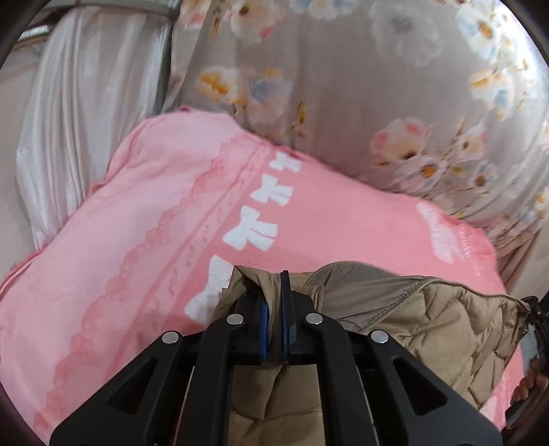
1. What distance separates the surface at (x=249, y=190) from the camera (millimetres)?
490 millimeters
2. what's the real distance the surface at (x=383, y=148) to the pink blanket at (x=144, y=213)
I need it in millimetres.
645 millimeters
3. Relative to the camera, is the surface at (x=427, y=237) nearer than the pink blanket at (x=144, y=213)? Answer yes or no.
no
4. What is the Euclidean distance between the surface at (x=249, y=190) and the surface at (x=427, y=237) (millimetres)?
563 millimeters
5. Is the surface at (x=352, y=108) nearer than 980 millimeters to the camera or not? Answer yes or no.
yes
